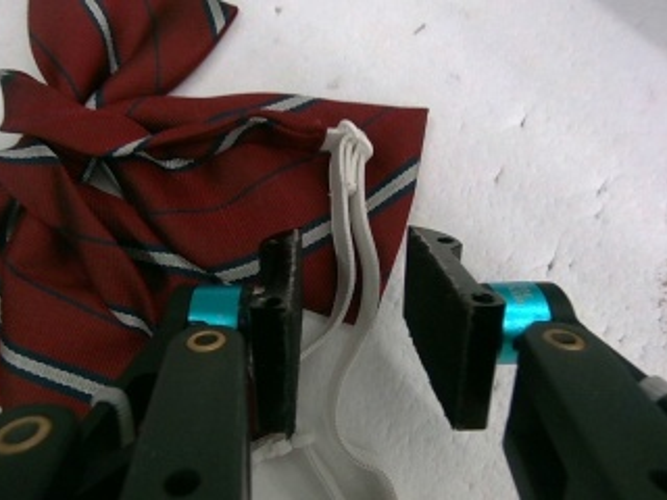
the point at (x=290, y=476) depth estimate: 112 millimetres
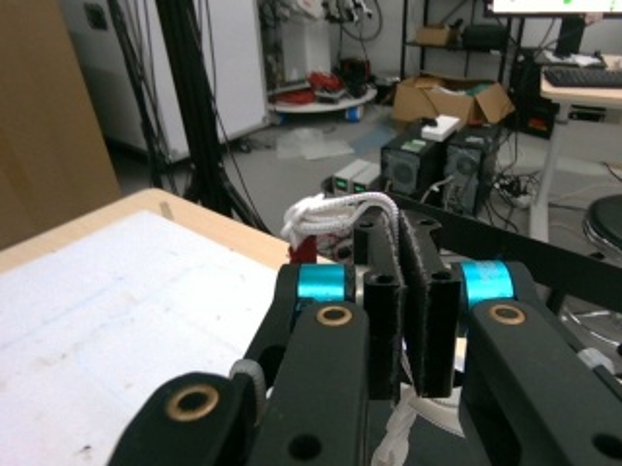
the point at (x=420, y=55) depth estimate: 2978 millimetres
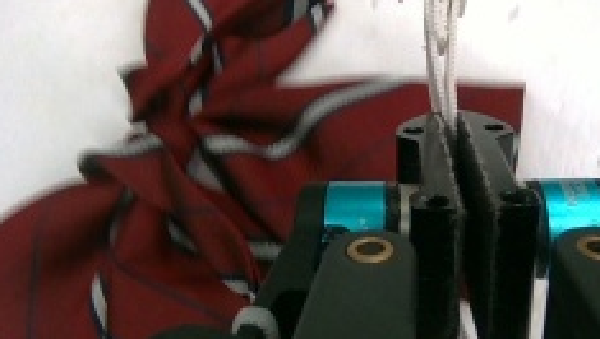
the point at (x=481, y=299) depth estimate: 85 millimetres
